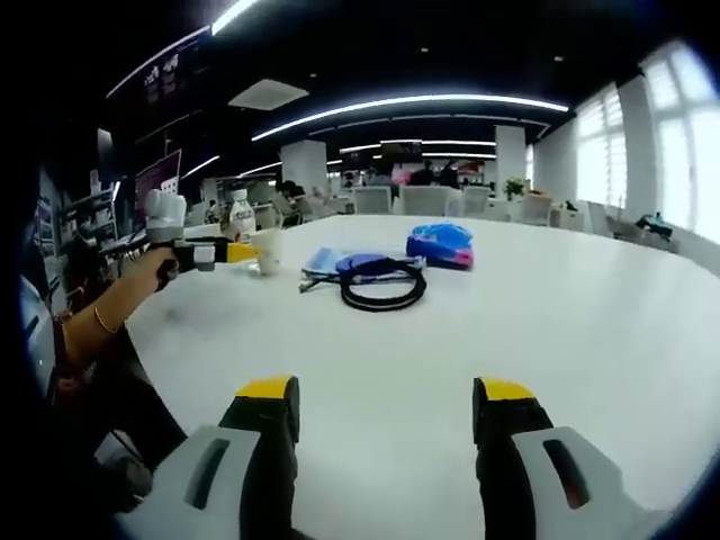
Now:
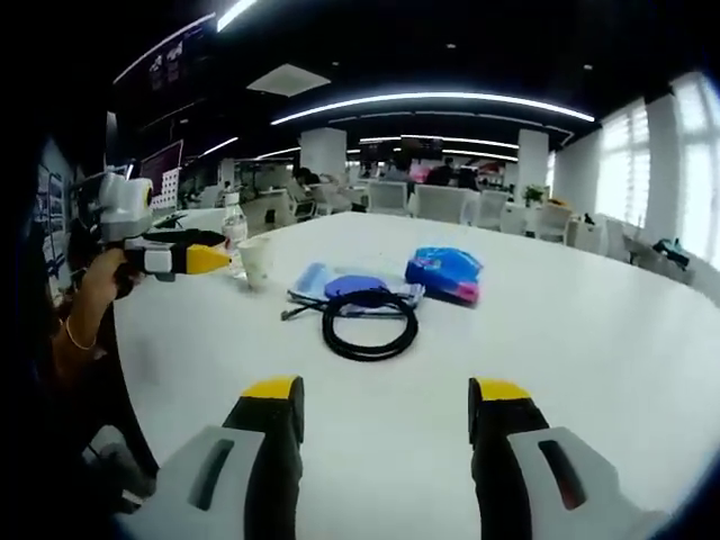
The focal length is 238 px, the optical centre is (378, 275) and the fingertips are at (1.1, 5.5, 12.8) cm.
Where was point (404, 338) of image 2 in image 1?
[415, 292]
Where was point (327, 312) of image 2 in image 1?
[342, 280]
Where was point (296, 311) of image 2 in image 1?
[312, 284]
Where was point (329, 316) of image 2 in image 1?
[344, 282]
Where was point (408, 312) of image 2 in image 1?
[416, 273]
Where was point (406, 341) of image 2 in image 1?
[417, 294]
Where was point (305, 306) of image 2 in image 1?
[318, 280]
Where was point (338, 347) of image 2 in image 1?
[356, 303]
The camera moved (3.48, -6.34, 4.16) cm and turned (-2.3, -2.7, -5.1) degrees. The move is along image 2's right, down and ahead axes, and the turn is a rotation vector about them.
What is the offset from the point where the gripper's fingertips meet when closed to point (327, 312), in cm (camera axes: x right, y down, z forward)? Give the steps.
Match in image 1: (342, 280)
Lens distortion: small
With the camera's turn undone = (342, 280) rotated by (2.3, 2.7, 5.1) degrees = (354, 268)
Shift in y = 268 - 312 = -44 px
Pixels from centre = 268 - 275 = -7 px
Depth = (focal length * move down - pixels from centre * move ahead) / shift = (238 * (-6.34) - (-7) * 4.16) / (-44) = (-1508.92 - (-29.12)) / (-44) = -1479.8 / (-44) = 33.6 cm
Right of the camera = (x - centre x) * depth / focal length = (327 - 378) * 33.6 / 238 = -7.2 cm
Down from the camera = (y - centre y) * depth / focal length = (312 - 275) * 33.6 / 238 = 5.2 cm
From the fingertips = (right, down, depth) - fingertips = (-7.2, 5.2, 33.6) - (1.1, 5.5, 12.8) = (-8.3, -0.3, 20.8) cm
Between the fingers? no
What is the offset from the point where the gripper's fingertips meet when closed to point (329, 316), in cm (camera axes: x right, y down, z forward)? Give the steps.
Match in image 1: (344, 282)
Lens distortion: small
With the camera's turn undone = (344, 282) rotated by (2.3, 2.7, 5.1) degrees = (355, 270)
Shift in y = 270 - 316 = -46 px
Pixels from centre = 270 - 275 = -5 px
Depth = (focal length * move down - pixels from centre * move ahead) / shift = (238 * (-6.34) - (-5) * 4.16) / (-46) = (-1508.92 - (-20.8)) / (-46) = -1488.12 / (-46) = 32.4 cm
Right of the camera ≈ -6.9 cm
Down from the camera ≈ 5.7 cm
From the fingertips = (right, down, depth) - fingertips = (-6.9, 5.7, 32.4) - (1.1, 5.5, 12.8) = (-8.0, 0.2, 19.6) cm
Between the fingers? no
